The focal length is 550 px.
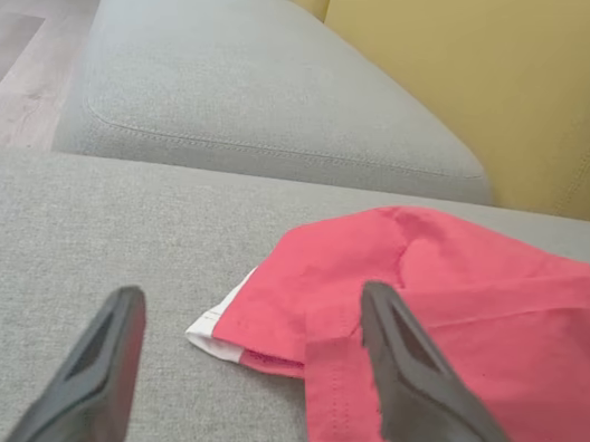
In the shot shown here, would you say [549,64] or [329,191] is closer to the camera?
[329,191]

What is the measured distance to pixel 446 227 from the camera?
0.988 ft

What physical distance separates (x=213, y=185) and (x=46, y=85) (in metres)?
1.330

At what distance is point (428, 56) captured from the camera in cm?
104.2

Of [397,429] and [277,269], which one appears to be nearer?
[397,429]

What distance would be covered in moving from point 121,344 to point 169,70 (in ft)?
2.179

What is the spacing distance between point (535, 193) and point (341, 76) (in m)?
0.327

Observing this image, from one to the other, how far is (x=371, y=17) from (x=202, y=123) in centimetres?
82.3

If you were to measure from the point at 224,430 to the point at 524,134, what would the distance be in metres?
0.680

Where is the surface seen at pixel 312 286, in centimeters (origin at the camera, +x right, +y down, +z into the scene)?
(0.9, 3.4, 28.6)

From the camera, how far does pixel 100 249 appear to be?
0.304 metres

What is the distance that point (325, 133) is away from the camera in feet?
2.229

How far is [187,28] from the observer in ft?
2.942

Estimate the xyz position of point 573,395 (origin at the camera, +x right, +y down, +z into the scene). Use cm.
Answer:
(11.5, 7.2, 22.9)

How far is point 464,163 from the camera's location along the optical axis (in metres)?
0.752

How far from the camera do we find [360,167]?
669 millimetres

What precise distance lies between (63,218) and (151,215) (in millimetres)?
55

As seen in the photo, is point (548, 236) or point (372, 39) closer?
point (548, 236)

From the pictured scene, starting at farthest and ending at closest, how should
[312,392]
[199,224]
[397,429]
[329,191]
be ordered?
[329,191], [199,224], [312,392], [397,429]

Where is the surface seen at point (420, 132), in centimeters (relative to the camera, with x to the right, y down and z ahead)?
(16.8, -11.9, 76.2)

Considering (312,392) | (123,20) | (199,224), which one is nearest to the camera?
(312,392)

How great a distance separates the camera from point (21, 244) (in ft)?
0.955

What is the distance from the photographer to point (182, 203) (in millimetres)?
378
